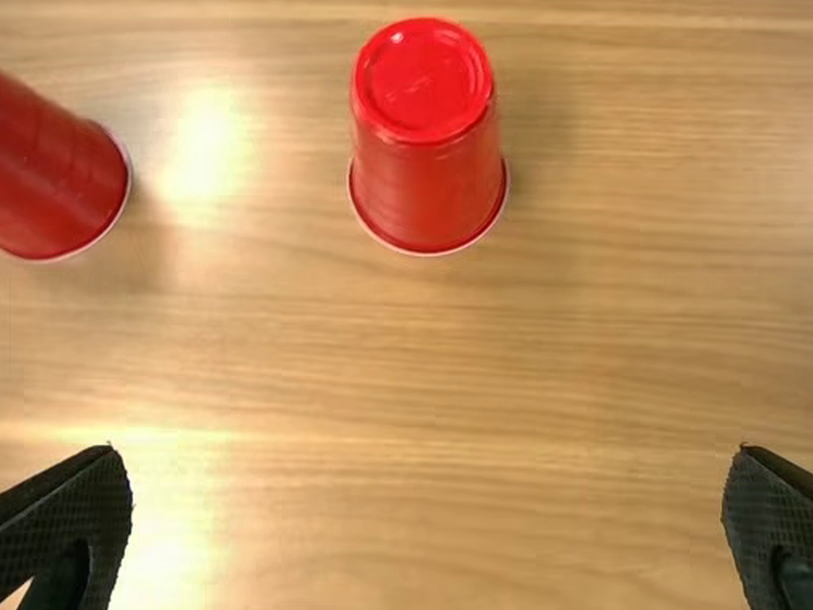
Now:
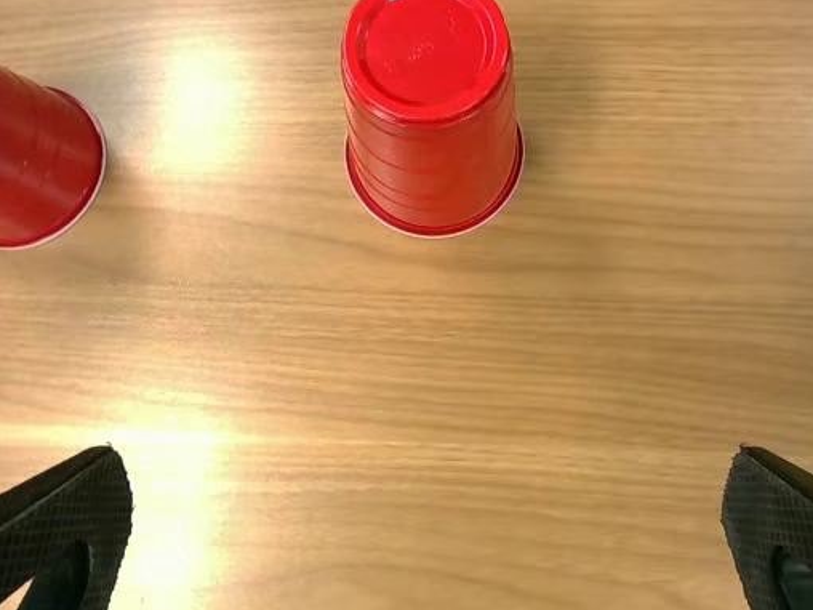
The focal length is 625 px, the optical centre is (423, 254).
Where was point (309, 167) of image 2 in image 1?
[314, 191]
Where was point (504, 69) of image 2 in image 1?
[489, 102]
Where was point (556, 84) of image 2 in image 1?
[536, 121]
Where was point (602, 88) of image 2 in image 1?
[577, 126]
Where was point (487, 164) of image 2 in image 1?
[474, 185]
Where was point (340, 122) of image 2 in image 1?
[343, 152]
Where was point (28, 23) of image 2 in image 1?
[64, 62]
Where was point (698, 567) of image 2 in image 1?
[668, 557]
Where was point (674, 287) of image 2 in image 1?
[643, 301]
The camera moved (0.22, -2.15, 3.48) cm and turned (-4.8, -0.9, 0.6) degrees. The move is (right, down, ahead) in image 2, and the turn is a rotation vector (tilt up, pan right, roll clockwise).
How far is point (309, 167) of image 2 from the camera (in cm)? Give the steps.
In image 1: (314, 191)
Lens distortion: small
Without the rotation = (314, 191) rotated by (4.8, 0.9, -0.6) degrees = (322, 139)
Shift in y = 139 - 167 = -28 px
Pixels from centre = 139 - 254 = -115 px
Depth = (focal length * move down - pixels from centre * move ahead) / shift = (625 * (-2.15) - (-115) * 3.48) / (-28) = (-1343.75 - (-400.2)) / (-28) = -943.55 / (-28) = 33.7 cm
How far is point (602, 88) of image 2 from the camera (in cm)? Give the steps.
In image 1: (577, 126)
Lens distortion: small
Without the rotation = (577, 126) rotated by (4.8, 0.9, -0.6) degrees = (589, 68)
Shift in y = 68 - 88 = -20 px
Pixels from centre = 68 - 254 = -186 px
Depth = (focal length * move down - pixels from centre * move ahead) / shift = (625 * (-2.15) - (-186) * 3.48) / (-20) = (-1343.75 - (-647.28)) / (-20) = -696.47 / (-20) = 34.8 cm
